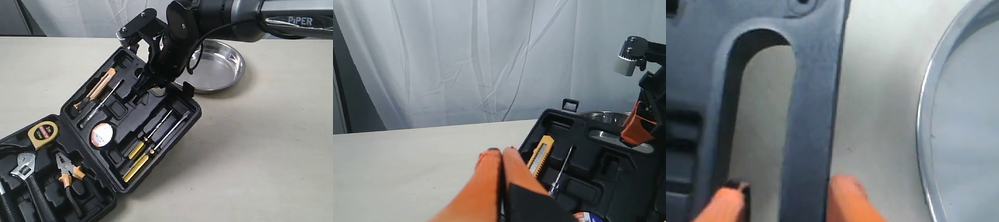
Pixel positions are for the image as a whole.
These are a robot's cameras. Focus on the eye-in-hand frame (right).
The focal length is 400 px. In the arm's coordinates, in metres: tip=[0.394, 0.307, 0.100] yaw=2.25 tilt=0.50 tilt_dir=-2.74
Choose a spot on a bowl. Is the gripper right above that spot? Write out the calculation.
Bowl: pixel (988, 150)
Going straight down, the gripper lands at: (789, 207)
Offset right in the image: about 0.152 m
Offset up in the image: about 0.020 m
Image right, in the arm's axes = (cos(yaw), sin(yaw)) = (cos(2.25), sin(2.25)) = (-0.628, 0.778)
Image up, in the arm's axes = (-sin(yaw), cos(yaw)) = (-0.778, -0.628)
Move = offset right * image right + offset up * image up = 0.152 * (-0.628, 0.778) + 0.020 * (-0.778, -0.628) = (-0.111, 0.106) m
Target = tip + move = (0.394, 0.307) + (-0.111, 0.106) = (0.283, 0.413) m
Distance to move = sqrt((-0.111)^2 + 0.106^2) = 0.153 m
Lined up (within 0.02 m)? 0.153 >= 0.02, so no
